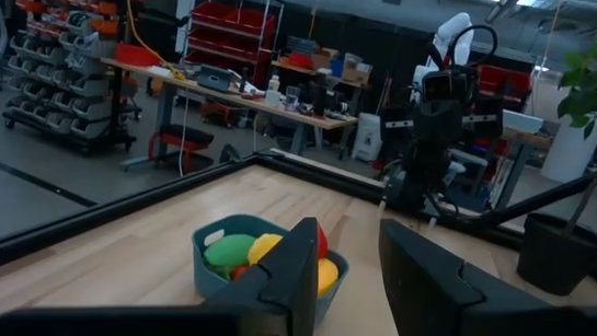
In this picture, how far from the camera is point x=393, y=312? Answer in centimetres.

9.1 centimetres.

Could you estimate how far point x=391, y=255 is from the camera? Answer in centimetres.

9.1 centimetres.

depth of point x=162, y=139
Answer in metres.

2.821 metres.

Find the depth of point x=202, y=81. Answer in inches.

97.1 inches.

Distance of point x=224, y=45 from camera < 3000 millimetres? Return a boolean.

False

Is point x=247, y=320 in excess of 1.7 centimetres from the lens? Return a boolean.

True

